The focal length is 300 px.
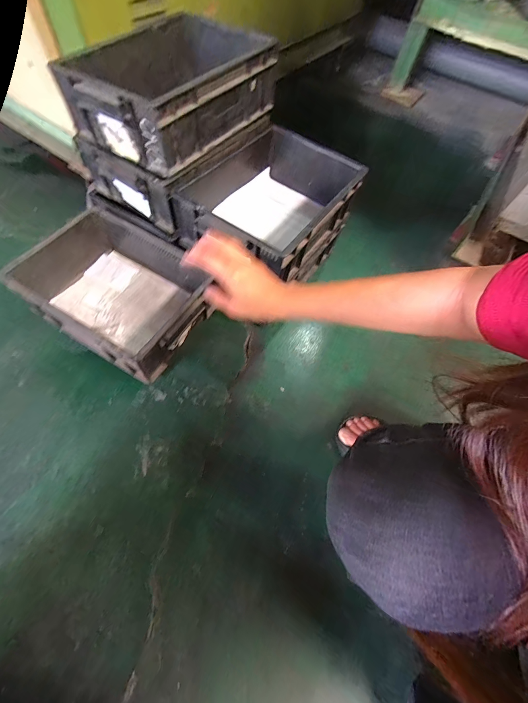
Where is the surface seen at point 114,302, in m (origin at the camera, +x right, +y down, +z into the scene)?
(-0.337, -0.110, 0.669)

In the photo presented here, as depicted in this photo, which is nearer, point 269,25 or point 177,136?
point 177,136

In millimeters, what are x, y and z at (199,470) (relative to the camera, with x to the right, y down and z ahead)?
(-113, 209, 528)

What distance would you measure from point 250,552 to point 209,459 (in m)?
0.161

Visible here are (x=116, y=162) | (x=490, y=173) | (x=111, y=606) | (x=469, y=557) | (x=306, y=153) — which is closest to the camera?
(x=469, y=557)

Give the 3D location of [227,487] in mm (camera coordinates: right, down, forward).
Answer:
(-63, 236, 523)

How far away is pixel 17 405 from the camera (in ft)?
1.828

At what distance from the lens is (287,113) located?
4.012ft

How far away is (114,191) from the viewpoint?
654 mm

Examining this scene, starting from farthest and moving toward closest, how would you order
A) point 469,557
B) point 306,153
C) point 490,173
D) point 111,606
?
point 490,173
point 306,153
point 111,606
point 469,557

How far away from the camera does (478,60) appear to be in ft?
4.287

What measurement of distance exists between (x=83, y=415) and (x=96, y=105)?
0.530m

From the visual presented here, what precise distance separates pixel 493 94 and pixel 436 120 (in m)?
0.262

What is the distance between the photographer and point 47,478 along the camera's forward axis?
0.507 metres

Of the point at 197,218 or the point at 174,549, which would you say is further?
the point at 197,218

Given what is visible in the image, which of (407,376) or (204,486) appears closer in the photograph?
(204,486)

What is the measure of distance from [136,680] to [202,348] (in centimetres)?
49.7

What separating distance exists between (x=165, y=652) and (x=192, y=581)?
8.3 centimetres

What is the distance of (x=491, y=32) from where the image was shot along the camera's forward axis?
1.028m

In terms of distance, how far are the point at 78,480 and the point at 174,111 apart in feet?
2.051

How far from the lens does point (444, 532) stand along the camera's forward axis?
186 millimetres

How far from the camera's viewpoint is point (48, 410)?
22.01 inches

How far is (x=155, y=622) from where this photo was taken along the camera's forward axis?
17.05 inches
